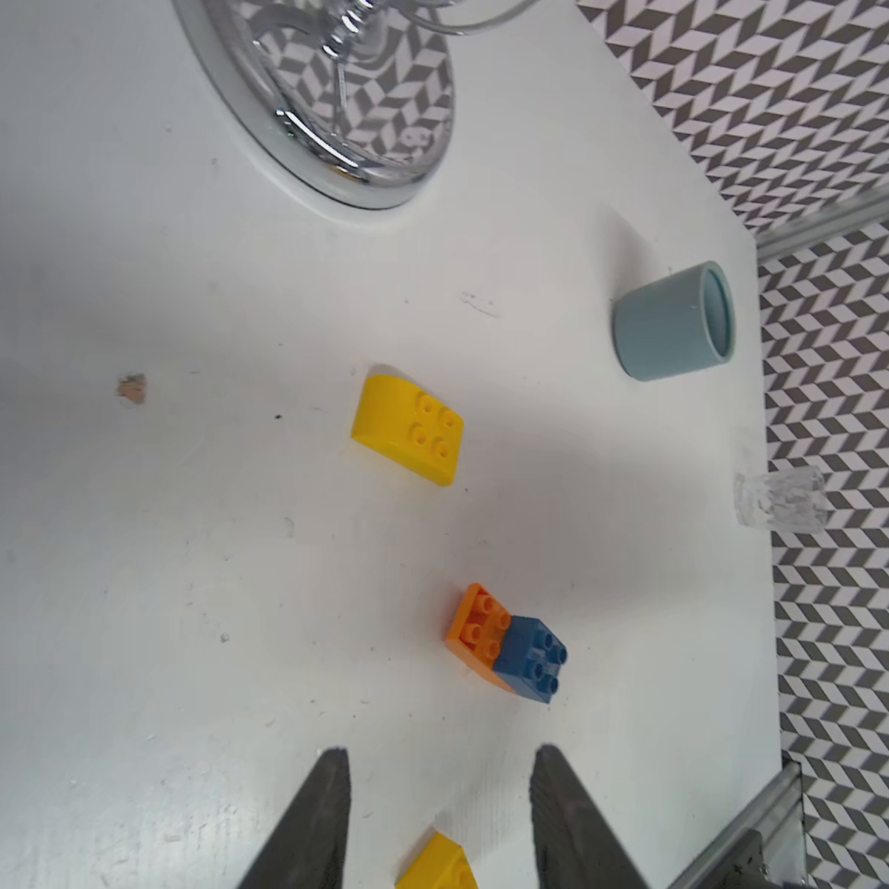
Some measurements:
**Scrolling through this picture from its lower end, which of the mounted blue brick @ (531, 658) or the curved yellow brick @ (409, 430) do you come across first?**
The mounted blue brick

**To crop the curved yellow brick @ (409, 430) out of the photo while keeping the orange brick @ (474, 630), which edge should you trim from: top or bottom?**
Top

